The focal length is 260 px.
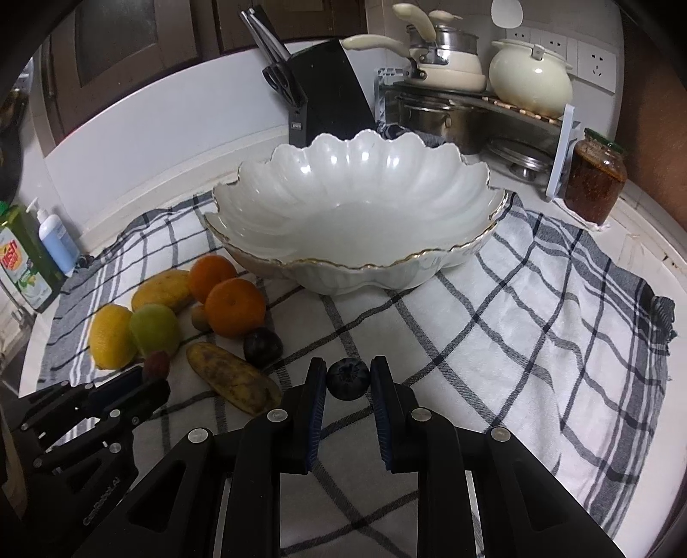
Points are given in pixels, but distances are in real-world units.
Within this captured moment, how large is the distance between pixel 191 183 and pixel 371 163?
0.36 m

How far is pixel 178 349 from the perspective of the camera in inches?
7.62

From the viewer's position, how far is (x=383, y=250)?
0.25 metres

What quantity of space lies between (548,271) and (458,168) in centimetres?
15.4

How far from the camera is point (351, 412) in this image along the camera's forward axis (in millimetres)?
155

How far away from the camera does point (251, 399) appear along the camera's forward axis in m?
0.14

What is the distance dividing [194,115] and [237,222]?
0.34 metres

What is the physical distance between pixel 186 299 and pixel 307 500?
0.20 metres

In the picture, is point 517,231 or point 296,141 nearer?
point 517,231

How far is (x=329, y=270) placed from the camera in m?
0.15

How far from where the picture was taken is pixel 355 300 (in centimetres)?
21.5

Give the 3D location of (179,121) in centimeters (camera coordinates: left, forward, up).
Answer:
(31.3, 34.0, 32.5)

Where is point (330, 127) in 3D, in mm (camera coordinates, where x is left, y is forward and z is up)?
(30, 402, 297)

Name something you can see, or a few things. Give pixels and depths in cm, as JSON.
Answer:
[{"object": "blueberry", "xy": [348, 379], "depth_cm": 11.4}, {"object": "scalloped bowl", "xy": [472, 249], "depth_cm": 17.1}]

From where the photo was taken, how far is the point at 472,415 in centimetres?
14.4

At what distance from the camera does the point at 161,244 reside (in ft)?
1.02

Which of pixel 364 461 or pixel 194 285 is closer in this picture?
pixel 364 461

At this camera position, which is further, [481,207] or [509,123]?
[509,123]
